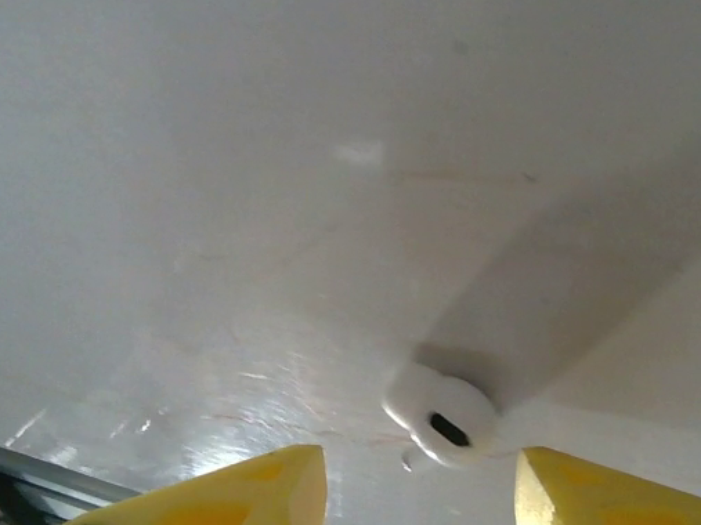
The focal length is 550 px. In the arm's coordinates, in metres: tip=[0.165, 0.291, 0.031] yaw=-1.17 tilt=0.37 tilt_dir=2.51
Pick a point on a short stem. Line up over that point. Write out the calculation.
Short stem: pixel (411, 459)
Where the gripper would land: (436, 429)
Error right in the picture ~ -0.009 m
Error up in the picture ~ -0.028 m
Picture right, in the arm's axes = (cos(yaw), sin(yaw)) = (cos(-1.17), sin(-1.17)) = (0.390, -0.921)
Picture up, in the arm's axes = (-sin(yaw), cos(yaw)) = (0.921, 0.390)
Move = error right * picture right + error up * picture up = -0.009 * (0.390, -0.921) + (-0.028) * (0.921, 0.390) = (-0.029, -0.003) m
Goal = tip + move = (0.165, 0.291) + (-0.029, -0.003) = (0.136, 0.288) m
Distance to move = sqrt((-0.029)**2 + (-0.003)**2) = 0.029 m
Lined up before moving (within 0.02 m)? 0.029 >= 0.02, so no
